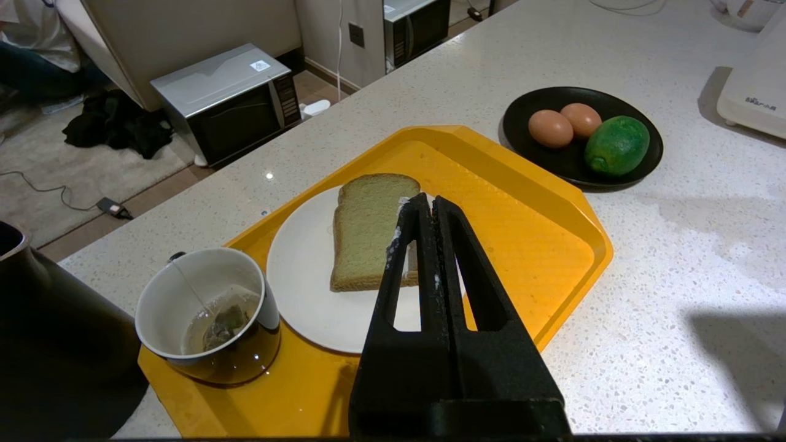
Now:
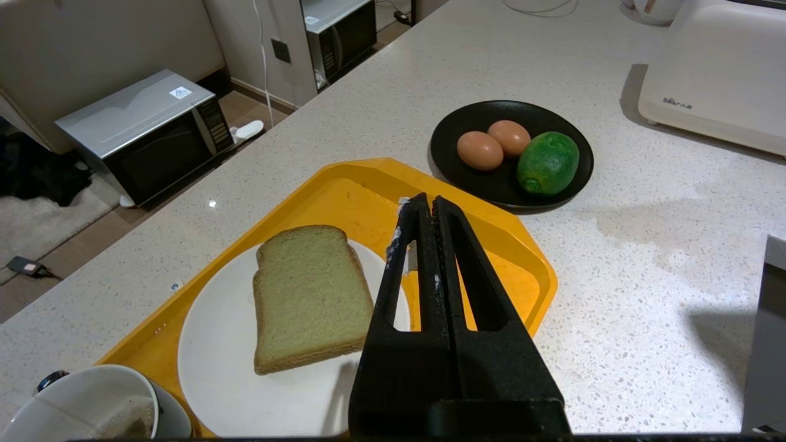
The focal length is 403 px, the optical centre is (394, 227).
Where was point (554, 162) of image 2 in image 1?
[623, 143]
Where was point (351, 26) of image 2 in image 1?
[425, 19]
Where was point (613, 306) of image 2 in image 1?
[666, 283]
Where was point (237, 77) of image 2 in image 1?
[311, 57]
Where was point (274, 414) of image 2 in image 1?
[344, 324]
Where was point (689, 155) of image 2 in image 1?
[767, 157]
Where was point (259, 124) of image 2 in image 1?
[326, 103]
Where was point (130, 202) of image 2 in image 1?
[203, 162]
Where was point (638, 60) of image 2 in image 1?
[723, 63]
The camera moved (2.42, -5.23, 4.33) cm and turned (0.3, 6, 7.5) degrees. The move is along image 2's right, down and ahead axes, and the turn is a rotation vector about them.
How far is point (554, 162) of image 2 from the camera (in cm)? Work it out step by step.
Match in image 1: (623, 143)
Lens distortion: small
With the camera's turn undone = (623, 143) rotated by (-0.3, -6, -7.5) degrees = (558, 124)
Parallax in y = 124 − 162 = -38 px
Pixels from centre = 124 − 227 = -103 px
Depth = (focal length × move down − pixels from centre × move ahead) ÷ parallax = (403 × (-5.23) − (-103) × 4.33) ÷ (-38) = (-2107.69 − (-445.99)) ÷ (-38) = -1661.7 ÷ (-38) = 43.7 cm
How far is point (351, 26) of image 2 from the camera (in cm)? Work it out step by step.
Match in image 1: (425, 19)
Lens distortion: small
With the camera's turn undone = (425, 19) rotated by (-0.3, -6, -7.5) degrees = (356, 22)
Parallax in x = 356 − 351 = 5 px, too small to triangulate
Estimated depth ≈ 217.6 cm
